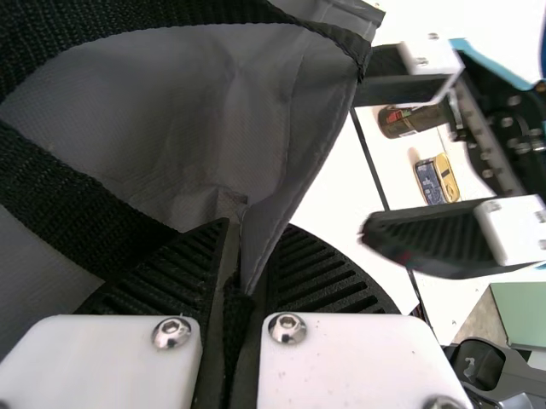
<question>The surface at (377, 149) closer than 40 centimeters to the lens? (yes/no)</question>
<answer>No</answer>
<question>The surface at (356, 121) closer than 23 centimeters to the lens? (yes/no)</question>
<answer>No</answer>
<question>The surface at (369, 269) closer than 120 centimeters to the lens? (yes/no)</question>
<answer>Yes</answer>
